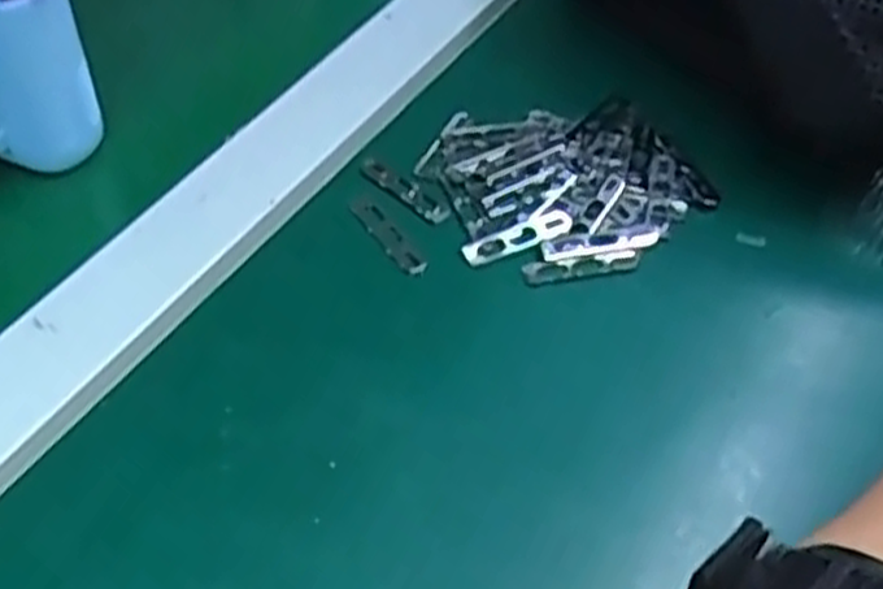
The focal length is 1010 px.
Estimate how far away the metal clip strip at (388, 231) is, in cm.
37.5
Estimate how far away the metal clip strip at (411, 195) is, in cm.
39.1
